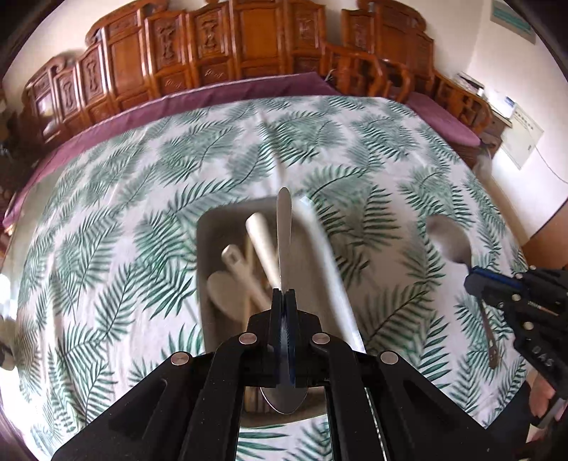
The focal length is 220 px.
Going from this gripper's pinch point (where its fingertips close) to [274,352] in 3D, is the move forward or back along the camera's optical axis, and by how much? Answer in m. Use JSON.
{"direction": "back", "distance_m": 0.055}

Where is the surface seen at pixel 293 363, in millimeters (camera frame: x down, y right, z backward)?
(45, 4, -71)

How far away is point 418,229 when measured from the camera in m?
0.278

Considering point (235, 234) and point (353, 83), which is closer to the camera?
point (235, 234)

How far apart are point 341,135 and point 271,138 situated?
142mm

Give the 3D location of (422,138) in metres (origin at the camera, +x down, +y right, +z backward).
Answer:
(-0.261, 0.353, -0.426)

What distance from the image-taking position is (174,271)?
0.237 meters

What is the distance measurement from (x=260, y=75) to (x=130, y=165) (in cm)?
90.6

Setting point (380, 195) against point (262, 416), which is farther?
point (380, 195)

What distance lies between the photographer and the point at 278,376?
0.067 meters

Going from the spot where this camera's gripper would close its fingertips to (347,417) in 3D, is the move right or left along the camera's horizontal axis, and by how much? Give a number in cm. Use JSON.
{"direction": "right", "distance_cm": 1.7}

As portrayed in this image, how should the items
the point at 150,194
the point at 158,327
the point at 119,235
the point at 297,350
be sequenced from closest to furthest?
the point at 297,350 < the point at 158,327 < the point at 119,235 < the point at 150,194

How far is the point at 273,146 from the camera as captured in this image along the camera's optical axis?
360 millimetres

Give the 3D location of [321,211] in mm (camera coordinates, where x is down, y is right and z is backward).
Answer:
(-40, 51, -287)

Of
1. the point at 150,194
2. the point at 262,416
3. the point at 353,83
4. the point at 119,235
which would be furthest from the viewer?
the point at 353,83

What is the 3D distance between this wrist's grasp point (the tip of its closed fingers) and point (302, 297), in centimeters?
10.1

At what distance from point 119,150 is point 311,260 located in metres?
0.503

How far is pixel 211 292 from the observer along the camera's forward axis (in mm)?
201

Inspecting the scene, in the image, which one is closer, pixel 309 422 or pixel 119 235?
pixel 309 422

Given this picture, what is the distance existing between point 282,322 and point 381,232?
0.226m

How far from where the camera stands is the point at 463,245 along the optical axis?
0.129 m

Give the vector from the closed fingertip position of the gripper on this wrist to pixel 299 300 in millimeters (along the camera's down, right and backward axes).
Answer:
(27, 17, -94)

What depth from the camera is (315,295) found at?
0.746 ft

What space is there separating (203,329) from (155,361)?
98mm

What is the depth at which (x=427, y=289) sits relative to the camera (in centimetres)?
23.1

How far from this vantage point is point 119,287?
0.725ft

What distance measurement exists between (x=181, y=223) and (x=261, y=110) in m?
0.337
